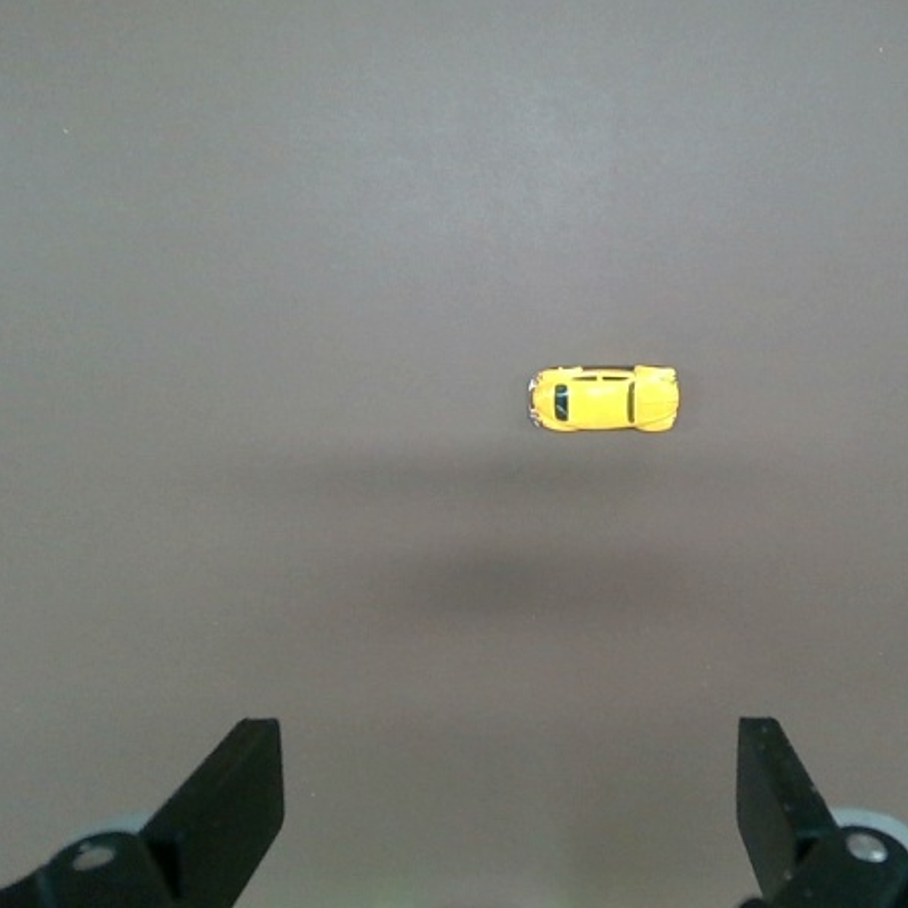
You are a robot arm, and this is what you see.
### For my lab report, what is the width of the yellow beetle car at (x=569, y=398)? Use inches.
about 1.8 inches

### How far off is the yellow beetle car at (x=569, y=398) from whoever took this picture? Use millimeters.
about 549 millimeters

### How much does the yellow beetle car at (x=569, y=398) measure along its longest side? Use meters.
about 0.108 meters

